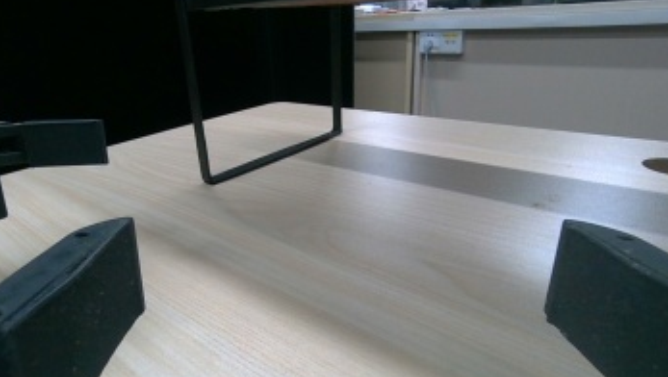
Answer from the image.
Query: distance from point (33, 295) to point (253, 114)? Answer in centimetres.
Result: around 57.9 centimetres
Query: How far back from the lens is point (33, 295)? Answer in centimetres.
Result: around 5.8 centimetres
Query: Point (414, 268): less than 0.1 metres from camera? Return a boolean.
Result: false
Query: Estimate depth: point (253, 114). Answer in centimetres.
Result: around 61.9 centimetres
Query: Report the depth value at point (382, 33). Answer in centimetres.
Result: around 174.9 centimetres
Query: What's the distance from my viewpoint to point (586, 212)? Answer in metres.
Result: around 0.314 metres
